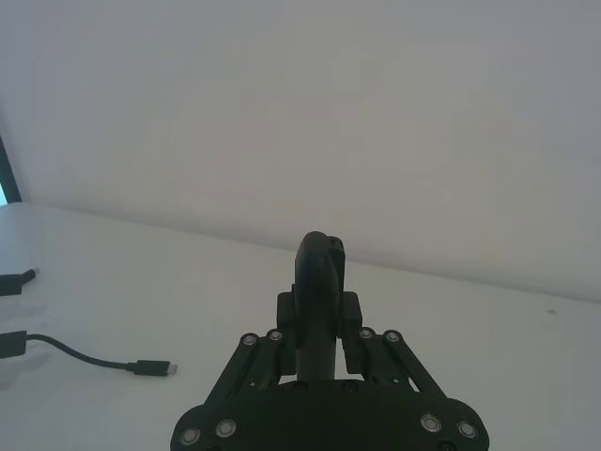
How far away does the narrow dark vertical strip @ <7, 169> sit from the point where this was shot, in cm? 71.3 cm from the camera.
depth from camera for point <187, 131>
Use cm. 57.0 cm from the camera.
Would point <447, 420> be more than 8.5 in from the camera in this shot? no
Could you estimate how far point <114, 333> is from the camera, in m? Depth: 0.391 m.
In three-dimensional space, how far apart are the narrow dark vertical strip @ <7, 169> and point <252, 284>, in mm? I get 586 mm.
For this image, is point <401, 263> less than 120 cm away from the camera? yes
